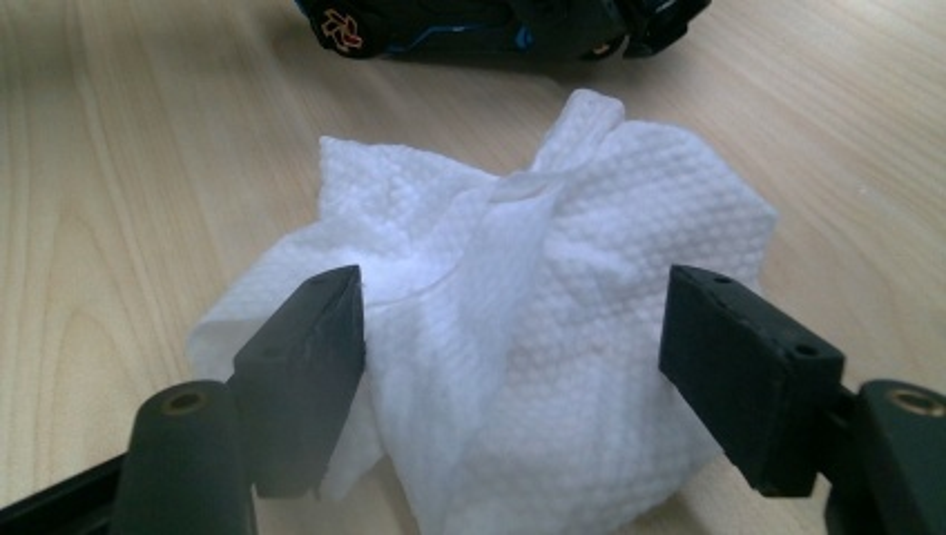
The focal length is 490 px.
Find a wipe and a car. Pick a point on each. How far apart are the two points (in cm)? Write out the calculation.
Wipe: pixel (523, 413), depth: about 8.9 cm
Car: pixel (367, 27), depth: about 16.9 cm
Gap across the image: about 12.0 cm
Depth gap = 16.9 - 8.9 = 8.0 cm
Total distance = sqrt(gap across the image^2 + depth gap^2) = sqrt(12.0^2 + 8.0^2) = 14.4 cm
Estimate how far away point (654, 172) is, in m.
0.103
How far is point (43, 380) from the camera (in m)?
0.121
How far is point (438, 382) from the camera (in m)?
0.092
